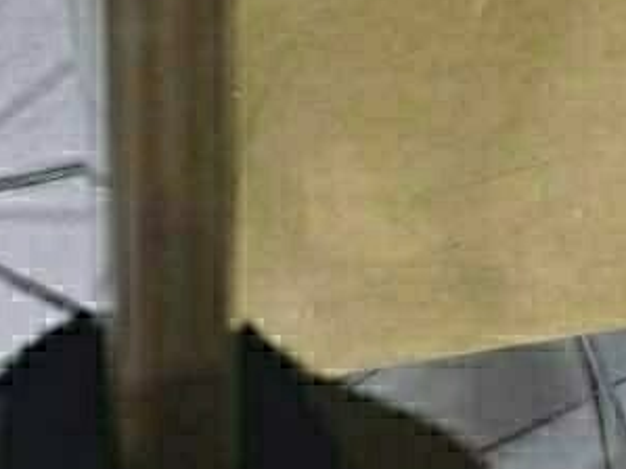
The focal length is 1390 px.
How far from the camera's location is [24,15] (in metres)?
0.899

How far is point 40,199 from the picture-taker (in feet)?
3.127

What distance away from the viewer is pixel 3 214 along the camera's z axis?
947 mm

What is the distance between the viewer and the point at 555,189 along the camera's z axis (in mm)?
688

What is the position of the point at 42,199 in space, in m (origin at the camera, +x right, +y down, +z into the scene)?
(-0.186, -0.024, 0.954)

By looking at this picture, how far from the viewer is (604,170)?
0.690m

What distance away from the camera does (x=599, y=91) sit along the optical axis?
0.678m

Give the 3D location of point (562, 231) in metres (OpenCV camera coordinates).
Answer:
(0.123, -0.001, 0.693)

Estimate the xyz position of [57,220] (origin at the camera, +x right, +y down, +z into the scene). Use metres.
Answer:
(-0.178, -0.010, 0.962)

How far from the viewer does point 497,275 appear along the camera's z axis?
69.2 centimetres

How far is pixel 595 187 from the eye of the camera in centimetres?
69.2

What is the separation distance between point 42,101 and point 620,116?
0.411 meters

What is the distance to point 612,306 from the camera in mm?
707
